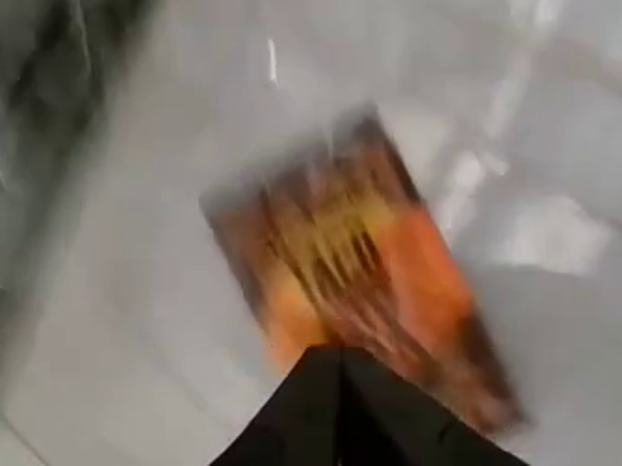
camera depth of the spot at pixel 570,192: 8.6 in.
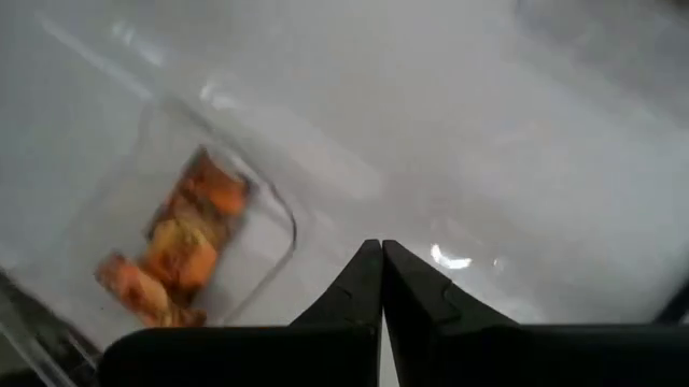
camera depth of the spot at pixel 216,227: 14.5 in.
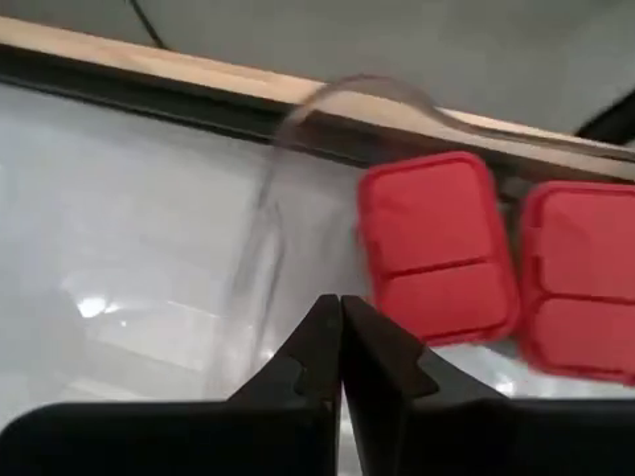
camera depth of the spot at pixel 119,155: 9.8 in.
